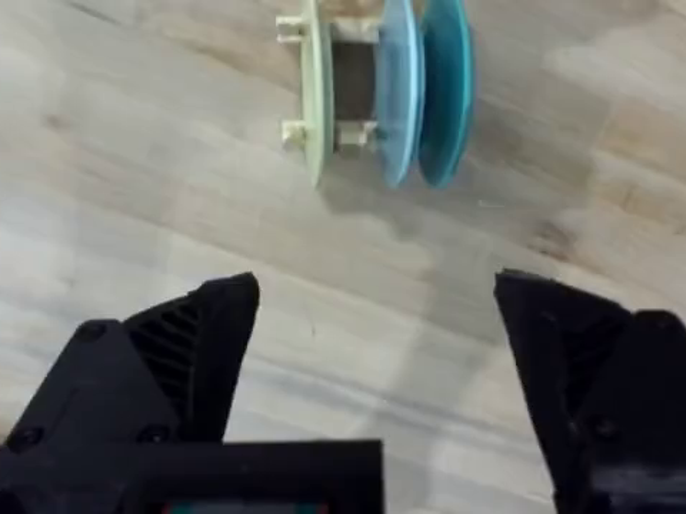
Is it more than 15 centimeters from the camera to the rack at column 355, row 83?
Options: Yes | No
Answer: Yes
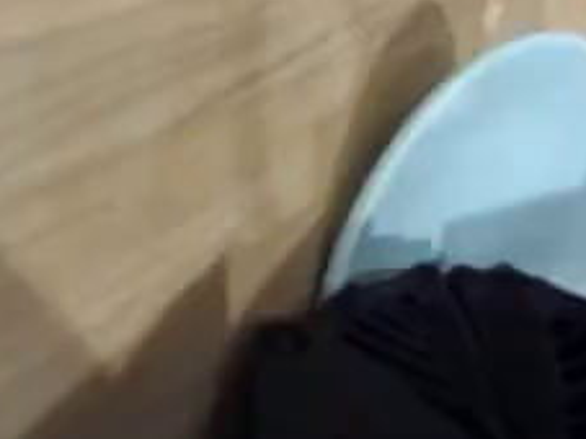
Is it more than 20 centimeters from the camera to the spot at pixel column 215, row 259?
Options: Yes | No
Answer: No
